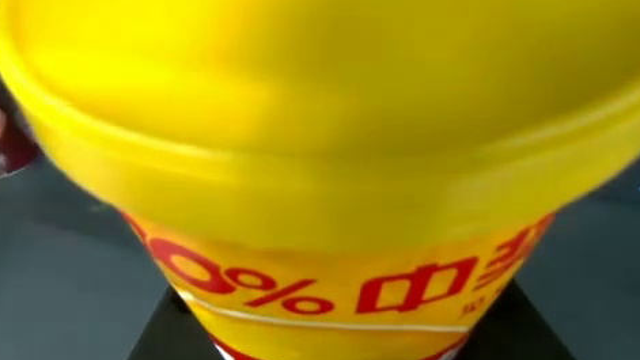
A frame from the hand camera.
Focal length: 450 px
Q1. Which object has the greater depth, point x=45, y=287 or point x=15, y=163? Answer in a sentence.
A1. Point x=15, y=163 is deeper.

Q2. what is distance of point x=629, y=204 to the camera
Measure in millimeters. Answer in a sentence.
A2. Its depth is about 342 millimeters.

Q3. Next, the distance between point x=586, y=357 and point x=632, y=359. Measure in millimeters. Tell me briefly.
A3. ~26 millimeters

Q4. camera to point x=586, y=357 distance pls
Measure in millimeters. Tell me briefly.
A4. Around 271 millimeters.

